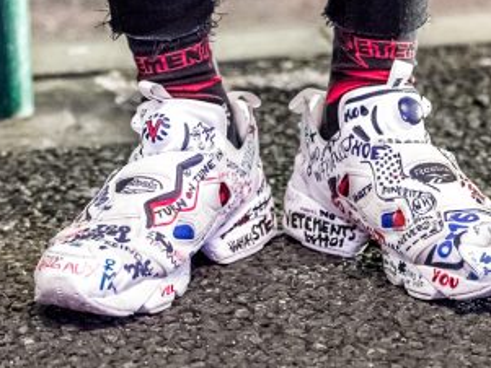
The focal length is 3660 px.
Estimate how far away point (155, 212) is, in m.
3.66
